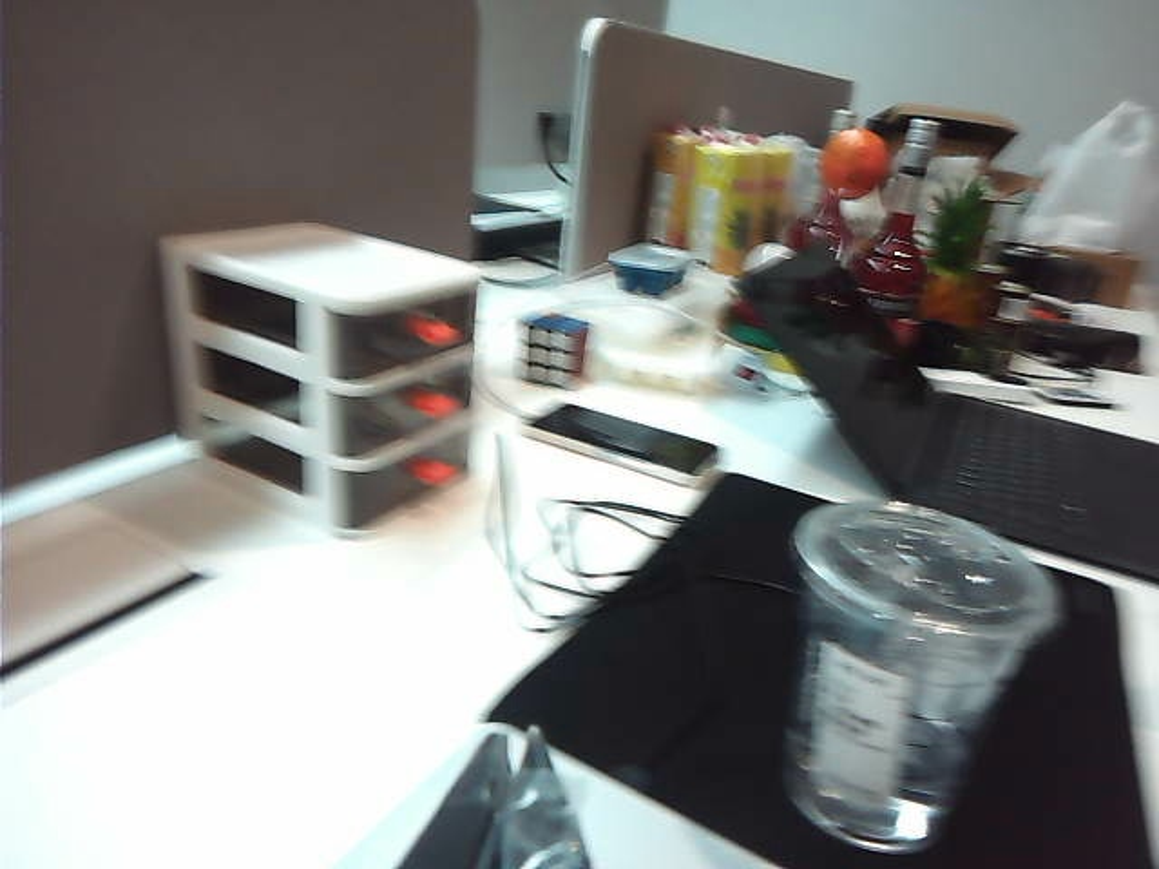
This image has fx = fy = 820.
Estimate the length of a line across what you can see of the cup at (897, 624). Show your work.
Physical span ≈ 13.9 cm
Opposite edges: (797, 804), (957, 518)
Span in pixels = sqrt((957 - 797)^2 + (804 - 518)^2) = 328 px
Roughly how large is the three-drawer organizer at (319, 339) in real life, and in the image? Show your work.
Physical span ≈ 19.5 cm
Opposite edges: (174, 378), (469, 378)
Span in pixels = 469 - 174 = 295 px
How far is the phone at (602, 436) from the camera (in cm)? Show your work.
Physical span ≈ 16.1 cm
Opposite edges: (537, 418), (715, 469)
Span in pixels = sqrt((715 - 537)^2 + (469 - 418)^2) = 185 px
Distance = focal length * physical span / span in pixels = 820 * 16.1 / 185 = 71.4 cm
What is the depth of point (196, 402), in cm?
55.5
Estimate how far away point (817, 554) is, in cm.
31.8
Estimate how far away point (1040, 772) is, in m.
0.386
